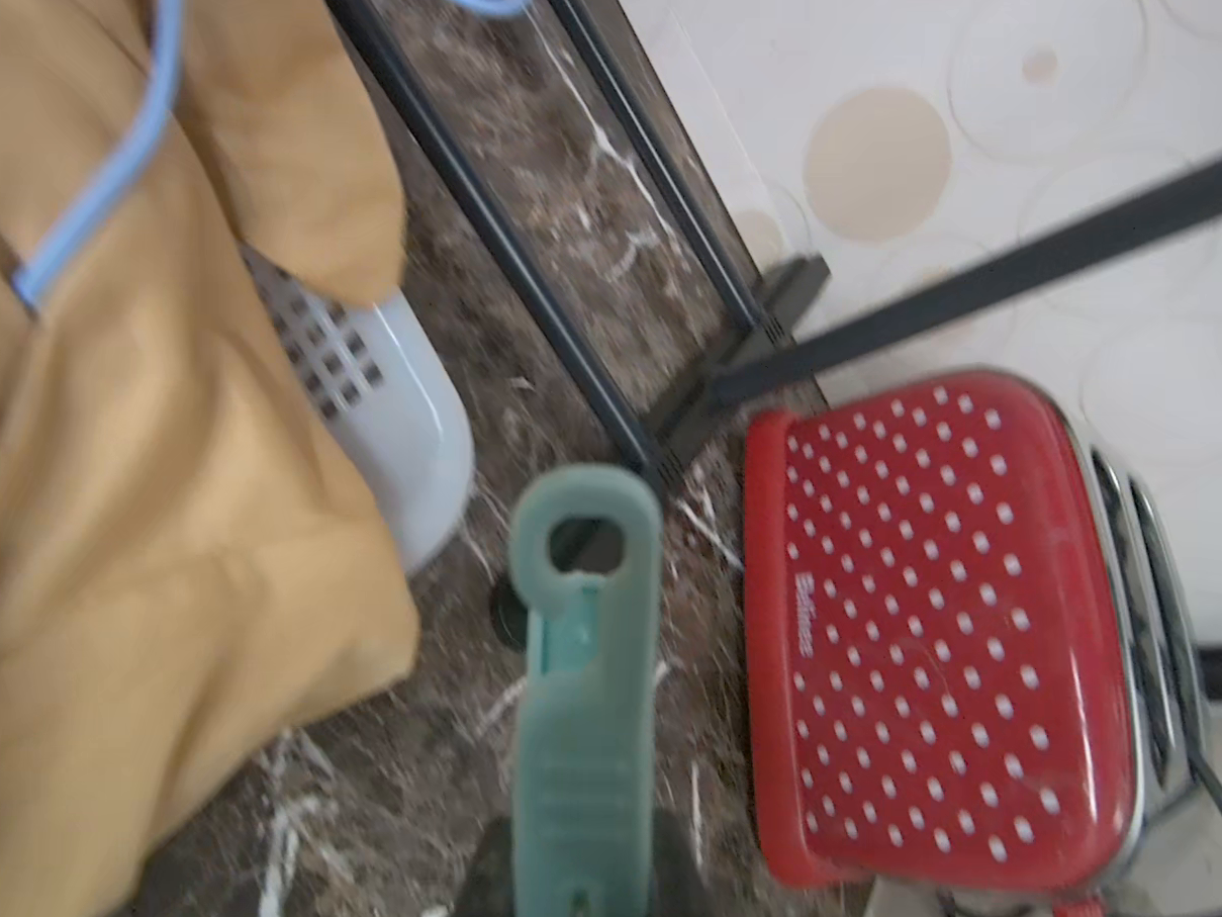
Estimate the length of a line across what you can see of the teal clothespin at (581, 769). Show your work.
Actual size ≈ 1.4 cm
Edges: (515, 769), (652, 769)
Size in pixels = 652 - 515 = 137 px
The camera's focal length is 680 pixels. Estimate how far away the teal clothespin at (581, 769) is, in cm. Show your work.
Depth = focal length * actual size / size in pixels = 680 * 1.4 / 137 = 6.9 cm
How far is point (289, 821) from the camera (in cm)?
25.8
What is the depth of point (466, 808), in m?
0.30
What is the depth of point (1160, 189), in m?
0.26
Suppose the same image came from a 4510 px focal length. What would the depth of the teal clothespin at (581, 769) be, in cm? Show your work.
Depth = focal length * actual size / size in pixels = 4510 * 1.4 / 137 = 46.1 cm
